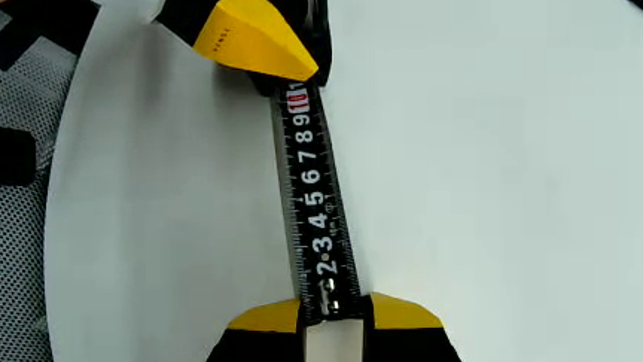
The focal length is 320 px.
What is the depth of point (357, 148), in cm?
15.1
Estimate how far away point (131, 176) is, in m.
0.150
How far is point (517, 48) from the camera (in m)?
0.171
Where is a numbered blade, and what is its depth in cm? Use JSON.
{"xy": [317, 230], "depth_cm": 11.6}
